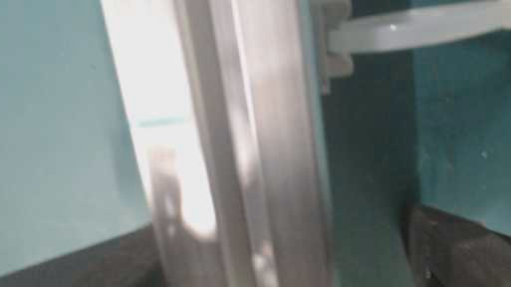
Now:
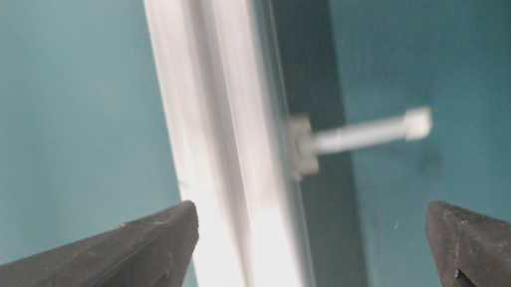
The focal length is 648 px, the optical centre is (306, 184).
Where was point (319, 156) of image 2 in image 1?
[357, 57]
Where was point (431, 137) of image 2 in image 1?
out of view
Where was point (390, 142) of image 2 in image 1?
[476, 31]
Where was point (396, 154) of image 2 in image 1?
[484, 52]
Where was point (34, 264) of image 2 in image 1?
on the gripper
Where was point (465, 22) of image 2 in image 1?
out of view
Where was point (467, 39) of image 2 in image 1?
out of view
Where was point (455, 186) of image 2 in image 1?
out of view
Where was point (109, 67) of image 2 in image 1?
out of view
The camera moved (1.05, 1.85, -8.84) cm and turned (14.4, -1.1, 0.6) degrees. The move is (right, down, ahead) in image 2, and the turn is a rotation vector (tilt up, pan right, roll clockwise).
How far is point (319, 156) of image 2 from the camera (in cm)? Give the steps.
Same point in image 1: (357, 57)
Lens distortion: small
With the camera's turn undone = (357, 57) rotated by (-14.4, 1.1, -0.6) degrees = (368, 221)
Parallax in y = 221 − 156 = 65 px
Pixels from centre = 221 − 184 = 37 px
Depth = (focal length × move down − pixels from centre × move ahead) / parallax = (648 × 1.85 − 37 × (-8.84)) / 65 = (1198.8 − (-327.08)) / 65 = 1525.88 / 65 = 23.5 cm
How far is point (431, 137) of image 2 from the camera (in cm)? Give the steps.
Same point in image 1: out of view, so can't triangulate
Depth ≈ 24.0 cm
